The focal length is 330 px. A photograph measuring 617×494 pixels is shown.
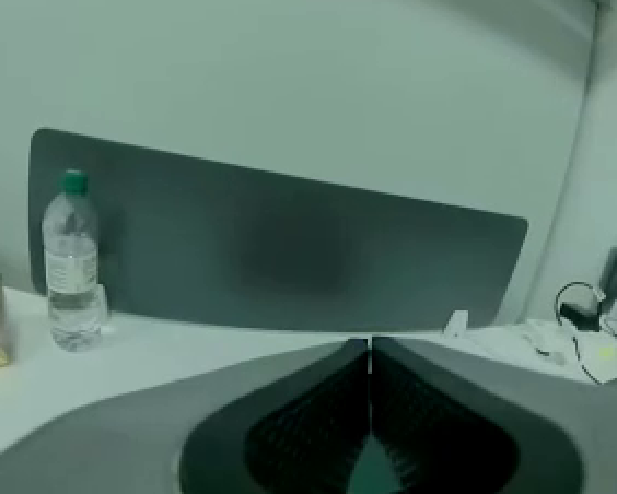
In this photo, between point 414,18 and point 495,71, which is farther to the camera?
point 495,71

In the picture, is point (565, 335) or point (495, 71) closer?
point (565, 335)

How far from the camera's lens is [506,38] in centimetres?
65.2

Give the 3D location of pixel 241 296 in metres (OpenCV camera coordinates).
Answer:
(-0.099, 0.074, 0.503)

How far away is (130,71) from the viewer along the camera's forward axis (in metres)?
0.581

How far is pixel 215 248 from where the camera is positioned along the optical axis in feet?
1.527

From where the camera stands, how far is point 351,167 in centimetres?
72.3

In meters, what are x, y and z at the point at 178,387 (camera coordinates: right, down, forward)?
(-0.034, 0.037, 0.086)

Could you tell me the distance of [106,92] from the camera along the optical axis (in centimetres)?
59.0

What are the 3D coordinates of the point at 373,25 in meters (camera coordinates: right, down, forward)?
(0.128, -0.485, 0.607)

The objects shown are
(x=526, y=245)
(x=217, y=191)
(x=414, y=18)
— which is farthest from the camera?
(x=526, y=245)

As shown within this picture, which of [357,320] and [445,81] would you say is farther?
[445,81]

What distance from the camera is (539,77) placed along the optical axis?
2.321 feet

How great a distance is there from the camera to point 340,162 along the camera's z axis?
71.5 centimetres

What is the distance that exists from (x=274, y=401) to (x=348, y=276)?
0.445 m

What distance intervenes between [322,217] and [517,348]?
1.606ft

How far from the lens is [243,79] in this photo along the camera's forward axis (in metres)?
0.620

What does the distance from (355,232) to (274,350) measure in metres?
0.214

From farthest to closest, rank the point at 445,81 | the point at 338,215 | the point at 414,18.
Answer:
the point at 445,81
the point at 414,18
the point at 338,215

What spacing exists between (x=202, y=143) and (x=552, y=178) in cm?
99.7

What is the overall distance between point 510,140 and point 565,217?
13.66 inches

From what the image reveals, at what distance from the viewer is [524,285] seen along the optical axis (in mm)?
966

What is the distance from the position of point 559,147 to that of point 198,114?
101.7 cm
